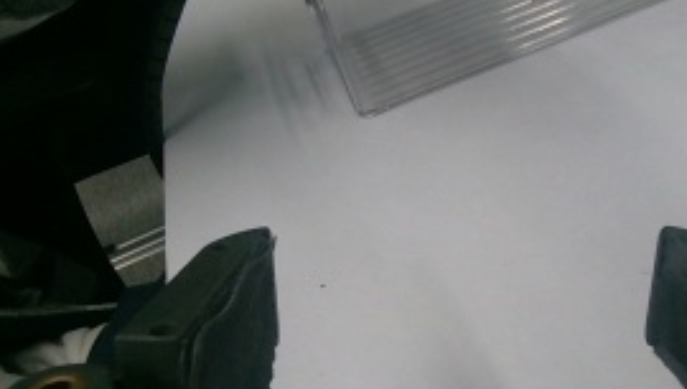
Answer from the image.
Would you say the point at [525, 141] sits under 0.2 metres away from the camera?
No
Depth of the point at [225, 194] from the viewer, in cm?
Roughly 28.6 centimetres.
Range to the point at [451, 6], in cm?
About 34.4 centimetres.
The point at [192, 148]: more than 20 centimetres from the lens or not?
Yes
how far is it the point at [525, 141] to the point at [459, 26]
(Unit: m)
They're about 0.114 metres apart.
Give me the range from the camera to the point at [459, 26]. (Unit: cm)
32.6 centimetres or so.
